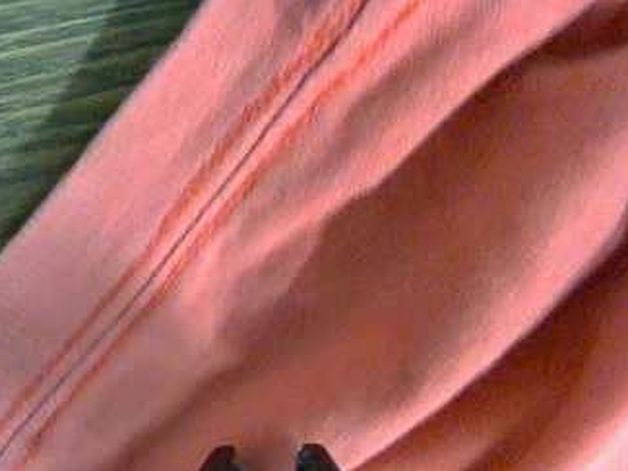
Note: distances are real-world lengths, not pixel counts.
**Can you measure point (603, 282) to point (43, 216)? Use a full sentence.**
The actual distance between point (603, 282) and point (43, 216) is close to 3.9 inches.

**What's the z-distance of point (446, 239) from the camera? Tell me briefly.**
From the lens, point (446, 239) is about 4.2 inches away.

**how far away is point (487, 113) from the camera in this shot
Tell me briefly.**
From the lens, point (487, 113) is about 4.4 inches away.

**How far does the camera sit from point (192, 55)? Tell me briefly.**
The camera's distance to point (192, 55) comes out to 3.7 inches.

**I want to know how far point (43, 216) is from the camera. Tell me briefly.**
From the lens, point (43, 216) is about 3.6 inches away.

